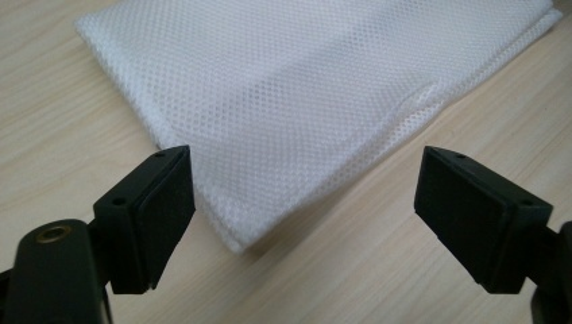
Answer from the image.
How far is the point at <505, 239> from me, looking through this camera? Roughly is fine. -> Maybe 69 millimeters.
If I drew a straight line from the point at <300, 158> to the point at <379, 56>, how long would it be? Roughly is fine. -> Around 103 millimeters, point to point.
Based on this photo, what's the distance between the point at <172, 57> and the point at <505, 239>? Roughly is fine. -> The distance is about 203 millimeters.
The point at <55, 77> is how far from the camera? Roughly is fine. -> Somewhere near 200 millimeters.
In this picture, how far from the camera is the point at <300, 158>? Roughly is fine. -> 180 millimeters or so.
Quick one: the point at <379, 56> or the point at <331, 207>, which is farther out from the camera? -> It would be the point at <379, 56>.
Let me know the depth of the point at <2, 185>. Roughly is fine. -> 176 millimeters from the camera.
